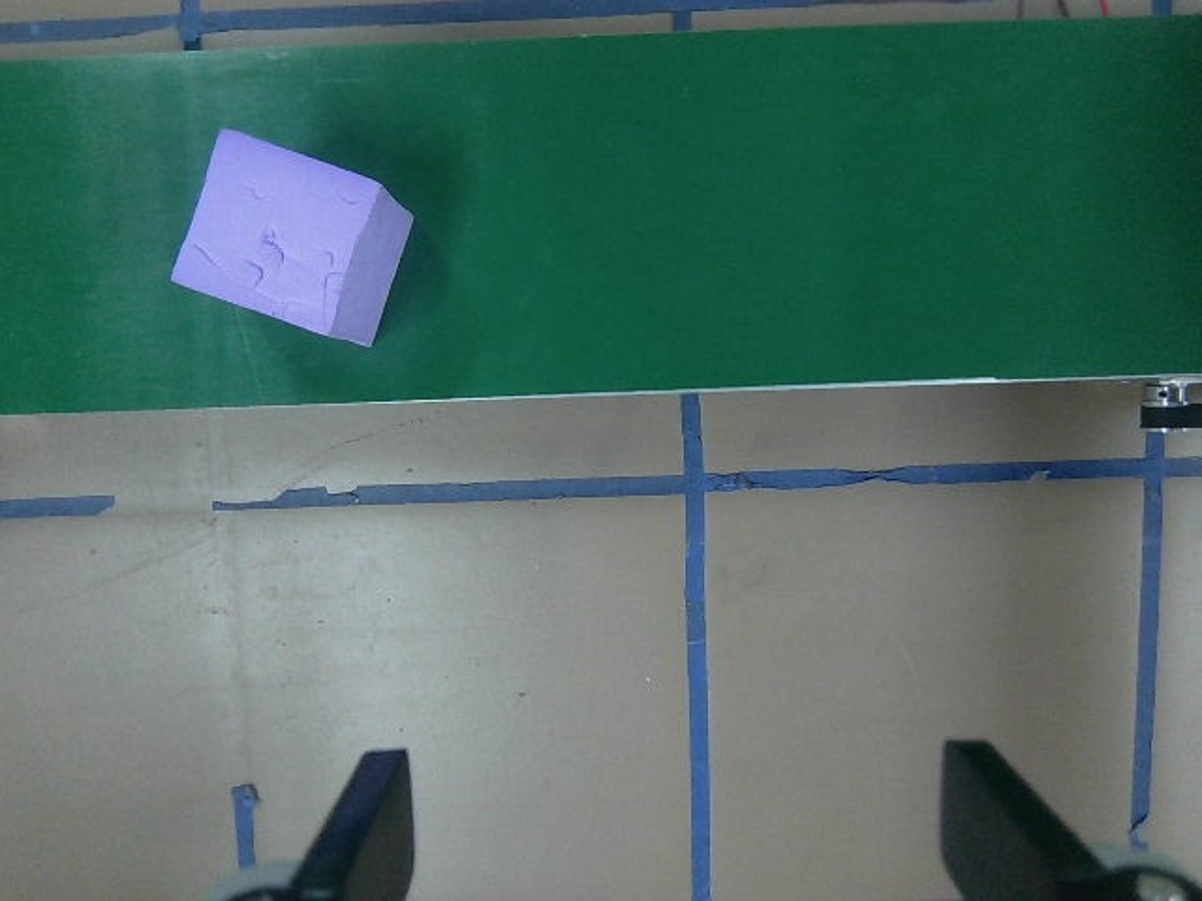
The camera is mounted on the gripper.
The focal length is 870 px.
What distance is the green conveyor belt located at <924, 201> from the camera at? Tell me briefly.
Maybe 0.37 meters.
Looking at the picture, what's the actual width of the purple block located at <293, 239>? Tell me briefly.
0.08 meters or so.
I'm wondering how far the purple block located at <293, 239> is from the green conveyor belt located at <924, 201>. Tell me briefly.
About 0.26 meters.
